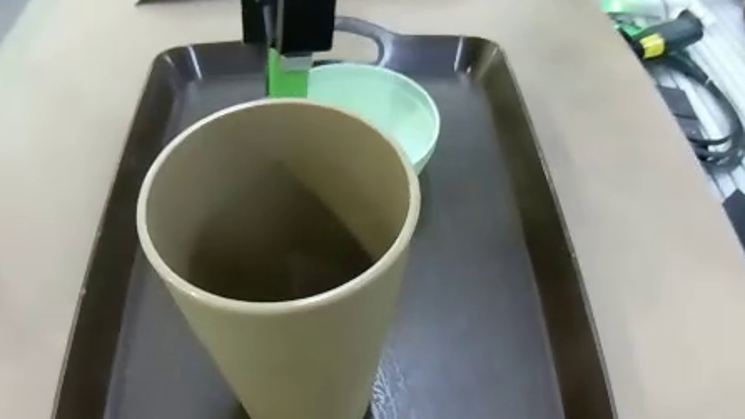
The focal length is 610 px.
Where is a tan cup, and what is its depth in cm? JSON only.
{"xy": [278, 214], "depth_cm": 25.1}
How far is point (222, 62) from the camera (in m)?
0.48
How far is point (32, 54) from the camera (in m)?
0.54
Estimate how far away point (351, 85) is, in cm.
39.3
